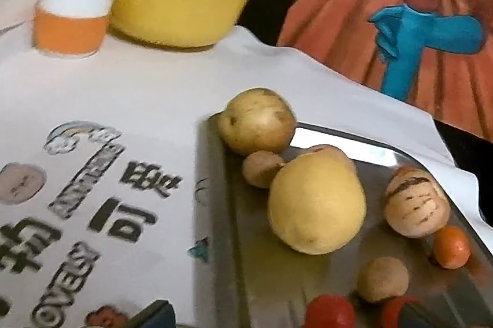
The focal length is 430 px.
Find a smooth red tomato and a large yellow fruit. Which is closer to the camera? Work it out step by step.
Smooth red tomato: pixel (328, 315), depth ≈ 19.4 cm
Large yellow fruit: pixel (316, 208), depth ≈ 23.0 cm
Comparison: 19.4 < 23.0
Answer: smooth red tomato
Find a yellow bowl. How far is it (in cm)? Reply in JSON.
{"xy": [161, 7], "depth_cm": 41.4}
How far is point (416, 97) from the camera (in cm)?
90.4
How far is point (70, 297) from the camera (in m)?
0.171
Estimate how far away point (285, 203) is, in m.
0.234
